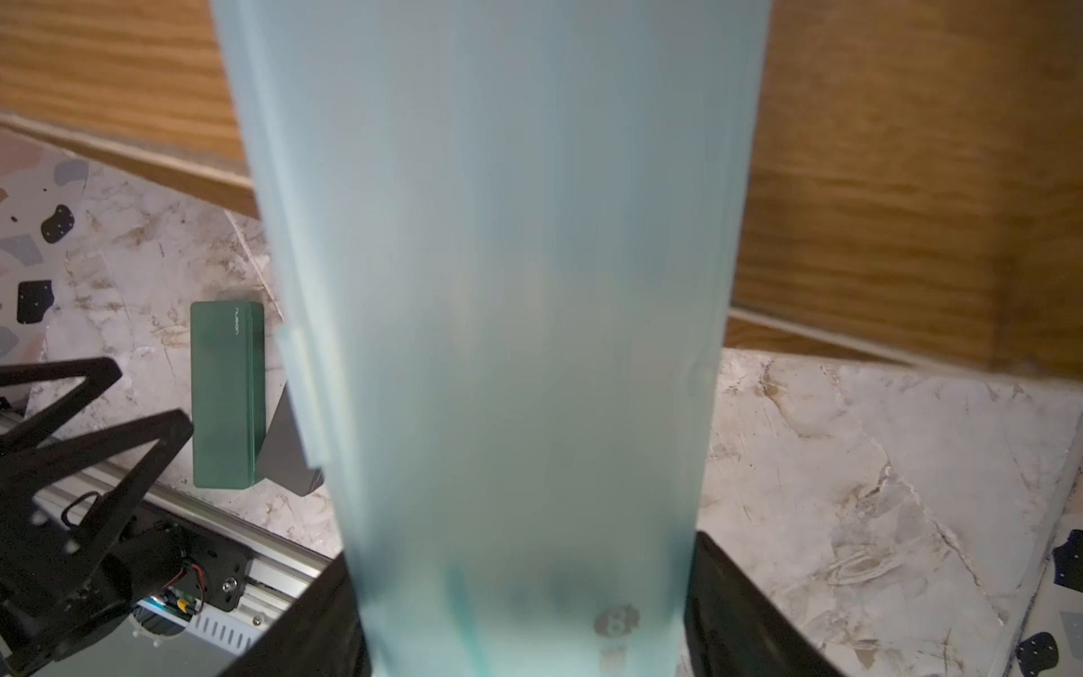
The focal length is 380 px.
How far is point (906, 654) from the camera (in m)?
0.376
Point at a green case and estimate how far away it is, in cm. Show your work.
Location: (227, 322)
Opposite edges: (191, 395), (264, 394)
Apparent size = √((264 − 191)² + (395 − 394)²) = 73 px
Actual size ≈ 7.8 cm
Distance = focal length × actual size ÷ apparent size = 380 × 7.8 ÷ 73 = 40.6 cm
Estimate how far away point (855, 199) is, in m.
0.080
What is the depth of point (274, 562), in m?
0.446
